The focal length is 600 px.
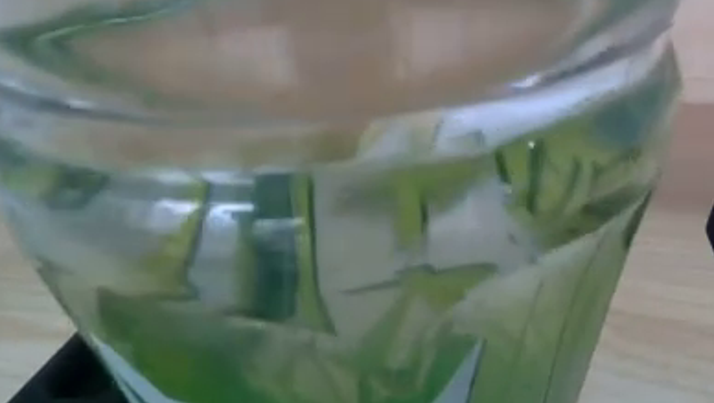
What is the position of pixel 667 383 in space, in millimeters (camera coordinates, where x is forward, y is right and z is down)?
(199, 110, 64)

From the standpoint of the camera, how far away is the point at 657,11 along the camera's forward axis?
0.336m

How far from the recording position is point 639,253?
0.258 meters

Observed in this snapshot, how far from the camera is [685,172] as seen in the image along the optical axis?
304 millimetres

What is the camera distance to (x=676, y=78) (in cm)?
35.4

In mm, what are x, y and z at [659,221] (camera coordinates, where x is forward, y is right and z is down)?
(274, 145, 9)

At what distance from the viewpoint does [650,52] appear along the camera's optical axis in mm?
340

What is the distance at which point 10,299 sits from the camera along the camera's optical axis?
297mm

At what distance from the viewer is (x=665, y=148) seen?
1.064ft

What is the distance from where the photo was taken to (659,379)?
0.657 ft

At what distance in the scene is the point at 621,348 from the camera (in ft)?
0.705
